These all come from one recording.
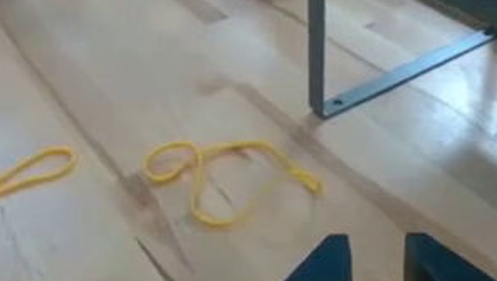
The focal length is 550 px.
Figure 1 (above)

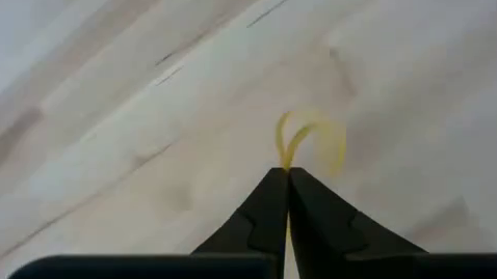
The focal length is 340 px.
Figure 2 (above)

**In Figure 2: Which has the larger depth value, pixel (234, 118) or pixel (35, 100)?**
Farther: pixel (35, 100)

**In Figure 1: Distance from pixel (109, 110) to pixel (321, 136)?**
Best guess: 15.3 cm.

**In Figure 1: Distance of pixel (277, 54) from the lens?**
Close to 45.4 cm.

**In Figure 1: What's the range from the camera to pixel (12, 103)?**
Around 42.5 cm.

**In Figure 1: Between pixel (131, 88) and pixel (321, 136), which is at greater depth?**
pixel (131, 88)

